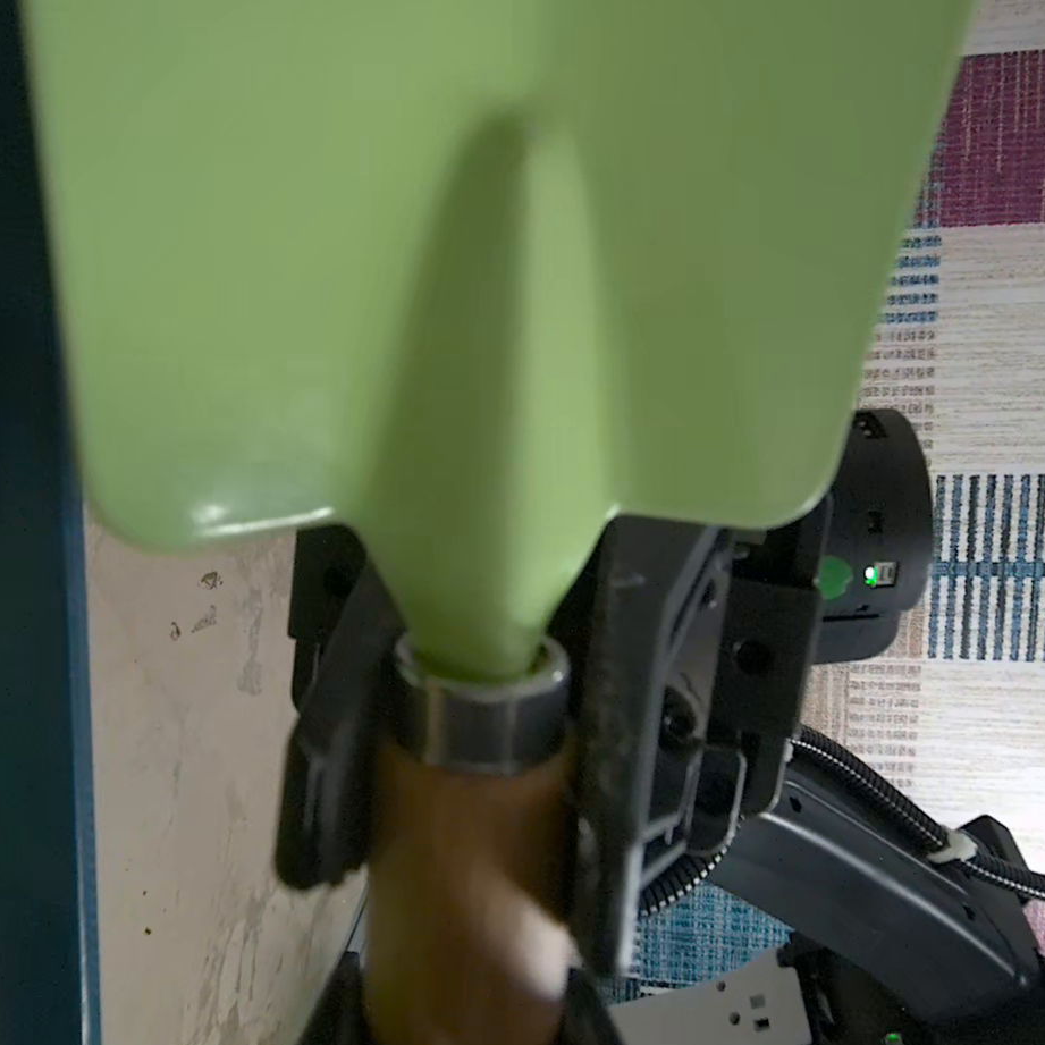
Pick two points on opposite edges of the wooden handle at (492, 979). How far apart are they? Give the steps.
Real size ≈ 2.0 cm
Edges: (366, 976), (568, 982)
Size in pixels = √((568 − 366)² + (982 − 976)²) = 202 px
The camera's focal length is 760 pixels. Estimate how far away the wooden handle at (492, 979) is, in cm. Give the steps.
Distance = focal length × real size ÷ size in pixels = 760 × 2.0 ÷ 202 = 7.5 cm
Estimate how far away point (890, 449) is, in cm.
20.4
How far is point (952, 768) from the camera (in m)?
0.679
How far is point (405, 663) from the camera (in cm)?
7.2
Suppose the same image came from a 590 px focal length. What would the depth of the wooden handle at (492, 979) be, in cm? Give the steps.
Distance = focal length × real size ÷ size in pixels = 590 × 2.0 ÷ 202 = 5.8 cm
